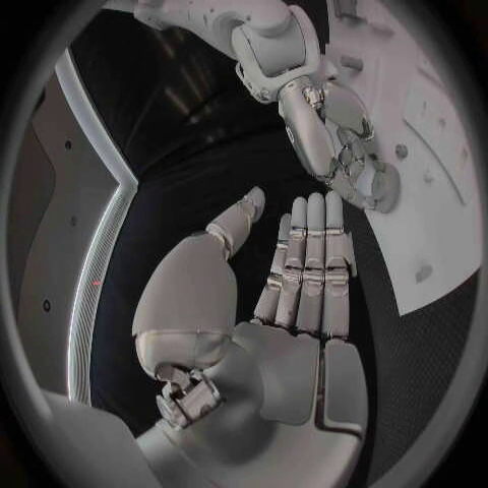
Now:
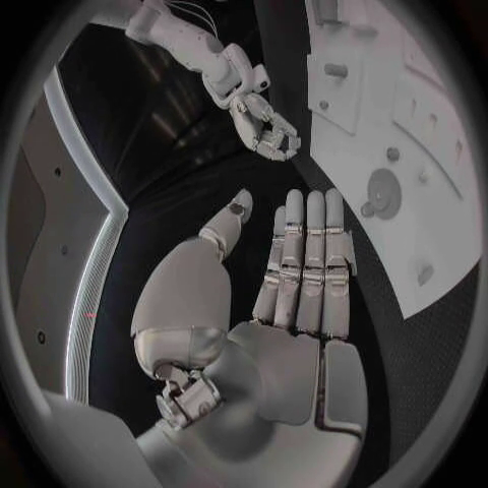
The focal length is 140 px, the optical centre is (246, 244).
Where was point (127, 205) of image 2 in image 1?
[137, 179]
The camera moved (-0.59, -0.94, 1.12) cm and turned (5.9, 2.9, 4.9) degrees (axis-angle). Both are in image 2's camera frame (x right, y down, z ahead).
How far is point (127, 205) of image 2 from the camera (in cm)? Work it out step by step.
Same point in image 1: (137, 179)
Lens distortion: too large to triangulate
Estimated depth ≈ 140.6 cm
